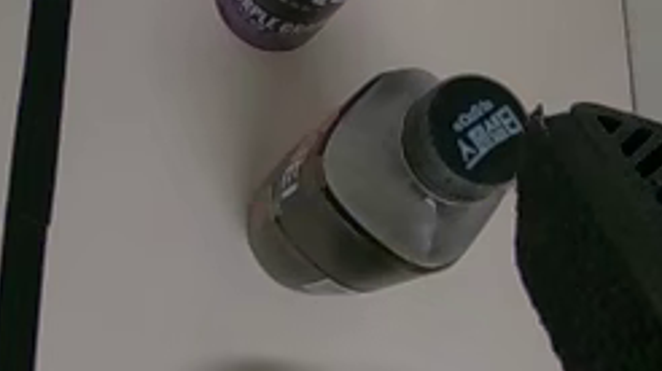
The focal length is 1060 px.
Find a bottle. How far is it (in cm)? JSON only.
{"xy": [356, 208], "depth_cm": 37.3}
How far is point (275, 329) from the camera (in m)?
0.47
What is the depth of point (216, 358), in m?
0.46
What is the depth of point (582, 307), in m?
0.09
